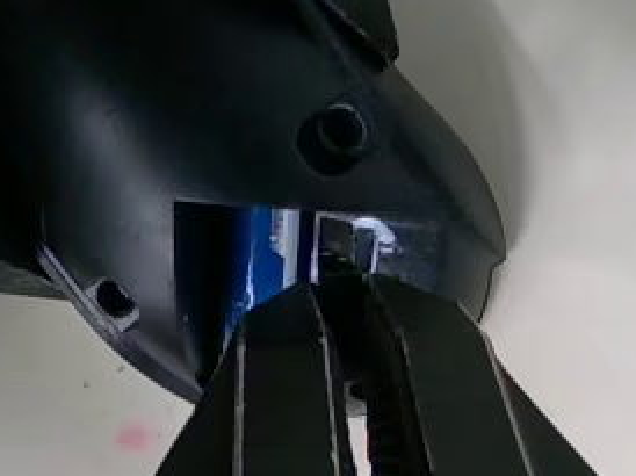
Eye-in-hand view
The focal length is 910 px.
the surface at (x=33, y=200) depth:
12.6 cm
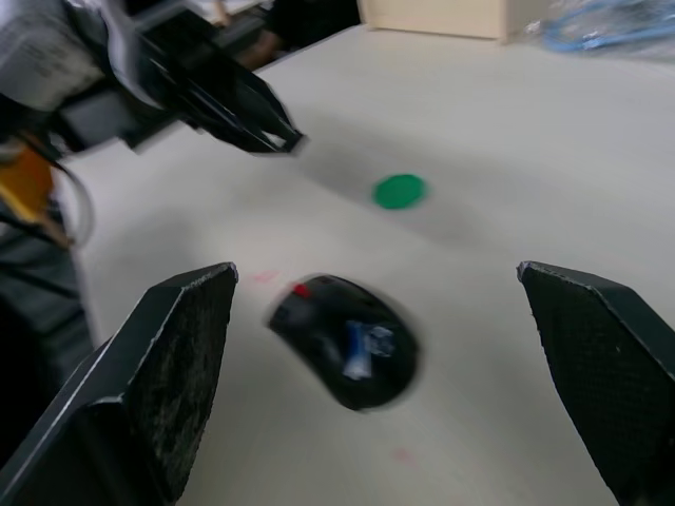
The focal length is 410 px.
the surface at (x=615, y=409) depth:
6.7 cm
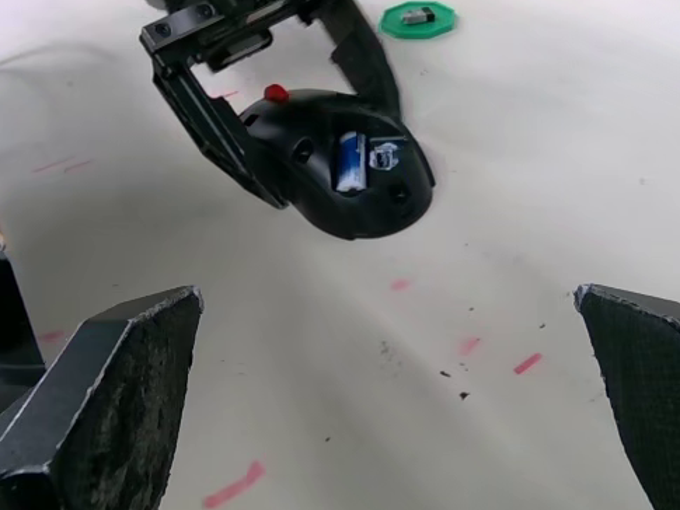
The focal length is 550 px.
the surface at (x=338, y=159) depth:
22.7 cm
